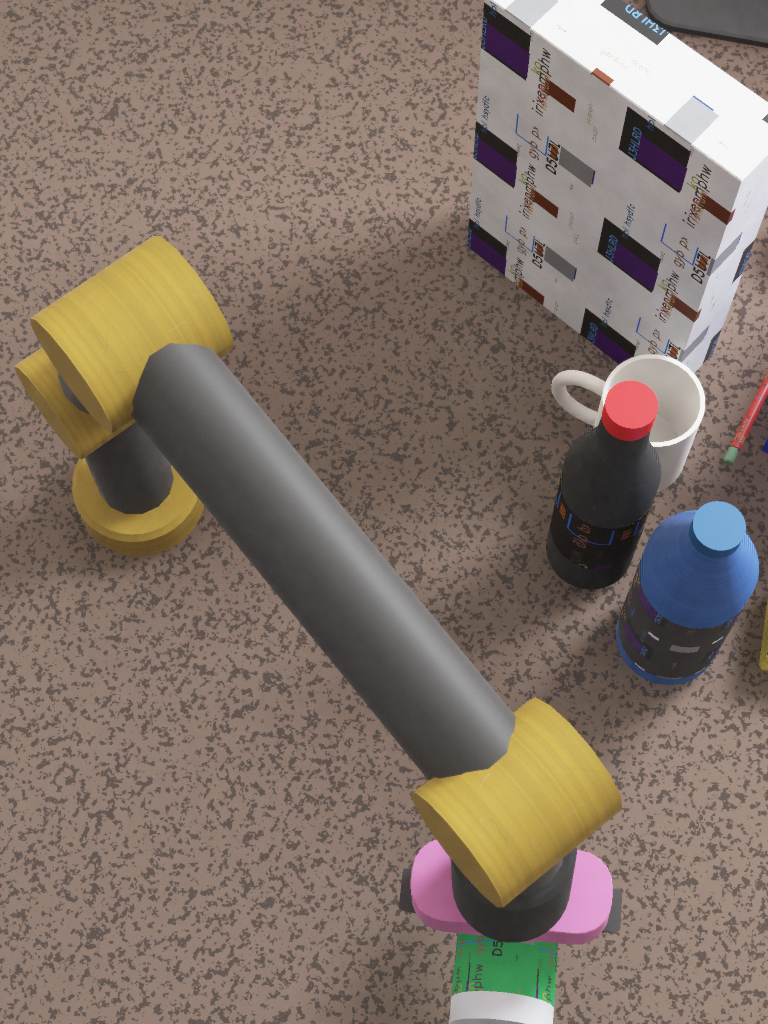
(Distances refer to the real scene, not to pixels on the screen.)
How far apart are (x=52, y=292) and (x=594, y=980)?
0.62 meters

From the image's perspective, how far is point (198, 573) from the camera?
1167 mm

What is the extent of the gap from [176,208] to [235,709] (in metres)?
0.39

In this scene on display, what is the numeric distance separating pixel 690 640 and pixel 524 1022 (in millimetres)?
255

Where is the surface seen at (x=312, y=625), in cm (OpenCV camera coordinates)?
(-3.4, 5.3, 79.4)

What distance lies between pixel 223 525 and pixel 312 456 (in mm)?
395

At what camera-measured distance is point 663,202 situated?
1021mm

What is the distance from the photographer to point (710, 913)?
1.08 m

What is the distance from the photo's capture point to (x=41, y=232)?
1.27m

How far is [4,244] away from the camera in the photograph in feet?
4.15

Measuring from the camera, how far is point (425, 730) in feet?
2.55

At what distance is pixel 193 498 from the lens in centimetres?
115.2

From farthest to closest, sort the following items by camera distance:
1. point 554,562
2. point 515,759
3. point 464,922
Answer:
point 554,562
point 464,922
point 515,759

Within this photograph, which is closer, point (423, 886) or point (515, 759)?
point (515, 759)

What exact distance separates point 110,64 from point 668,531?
2.023ft

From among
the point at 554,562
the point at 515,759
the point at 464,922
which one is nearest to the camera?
the point at 515,759

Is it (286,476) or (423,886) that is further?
(423,886)

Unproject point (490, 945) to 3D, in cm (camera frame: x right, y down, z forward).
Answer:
(6.0, 24.5, 95.6)

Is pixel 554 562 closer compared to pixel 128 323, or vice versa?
pixel 128 323

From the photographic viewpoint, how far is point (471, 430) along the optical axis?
3.954ft

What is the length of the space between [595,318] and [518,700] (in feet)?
0.91

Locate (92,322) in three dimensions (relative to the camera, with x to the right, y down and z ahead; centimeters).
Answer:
(-13.6, -8.9, 79.3)

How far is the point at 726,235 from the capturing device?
1.01 m
